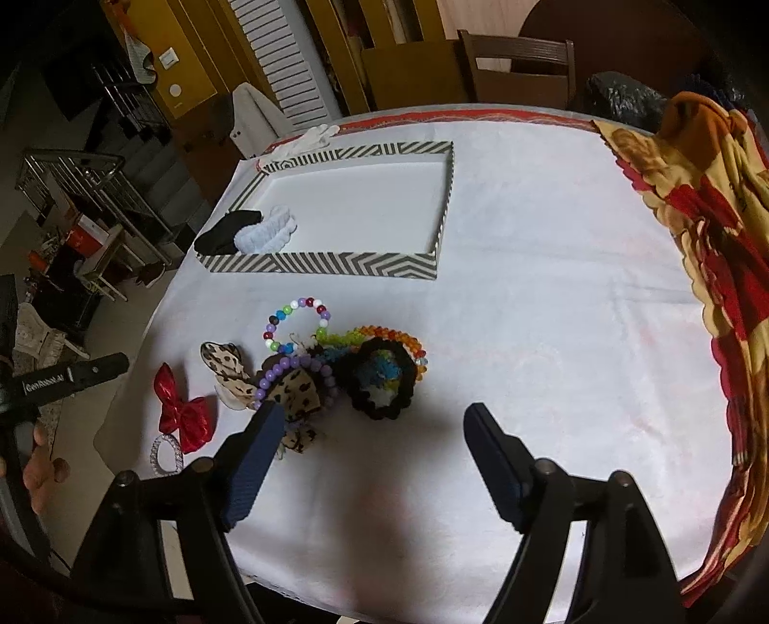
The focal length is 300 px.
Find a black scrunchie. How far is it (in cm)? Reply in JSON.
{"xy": [345, 369], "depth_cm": 23.7}
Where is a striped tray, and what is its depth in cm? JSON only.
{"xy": [340, 263], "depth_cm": 28.6}
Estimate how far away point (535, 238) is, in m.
0.271
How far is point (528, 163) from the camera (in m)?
0.338
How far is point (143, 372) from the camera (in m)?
0.332
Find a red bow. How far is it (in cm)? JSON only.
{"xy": [191, 416], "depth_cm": 24.6}
